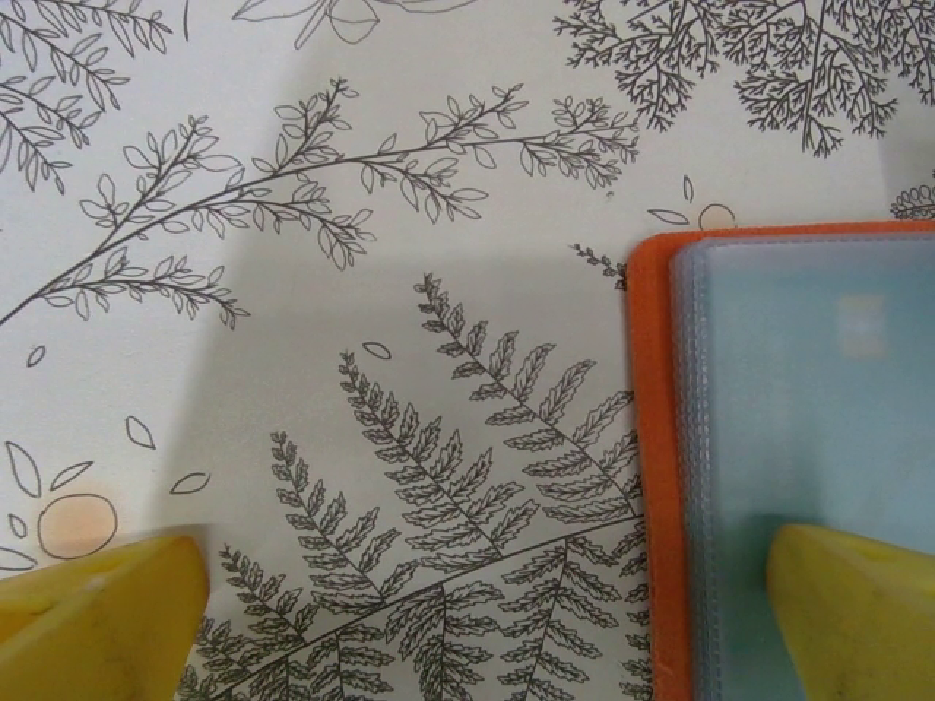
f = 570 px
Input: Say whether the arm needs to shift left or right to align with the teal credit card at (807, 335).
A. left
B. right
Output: B
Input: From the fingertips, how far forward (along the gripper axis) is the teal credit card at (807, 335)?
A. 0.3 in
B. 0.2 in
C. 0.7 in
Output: C
